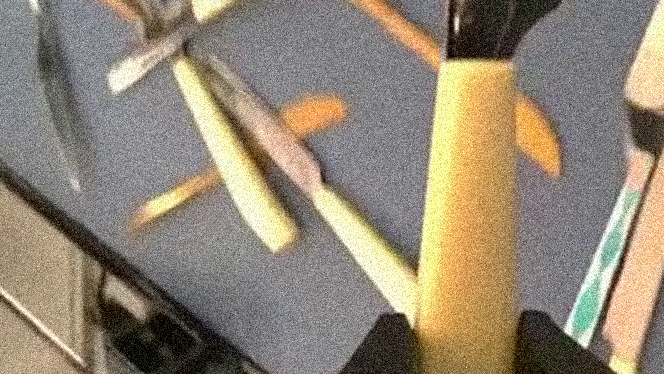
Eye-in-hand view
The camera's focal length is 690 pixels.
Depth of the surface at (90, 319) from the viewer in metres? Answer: Roughly 0.476 meters
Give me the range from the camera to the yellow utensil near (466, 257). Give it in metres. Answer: Roughly 0.089 meters
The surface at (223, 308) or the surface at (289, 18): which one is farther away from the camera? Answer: The surface at (223, 308)
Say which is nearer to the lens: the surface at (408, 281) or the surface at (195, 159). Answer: The surface at (408, 281)
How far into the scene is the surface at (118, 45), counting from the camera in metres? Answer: Roughly 0.413 meters
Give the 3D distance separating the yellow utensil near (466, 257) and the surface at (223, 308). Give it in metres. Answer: Roughly 0.354 meters
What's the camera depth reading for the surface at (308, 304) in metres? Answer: Roughly 0.375 meters
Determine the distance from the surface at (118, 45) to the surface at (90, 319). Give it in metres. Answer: Roughly 0.185 meters
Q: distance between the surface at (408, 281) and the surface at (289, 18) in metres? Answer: Roughly 0.131 meters
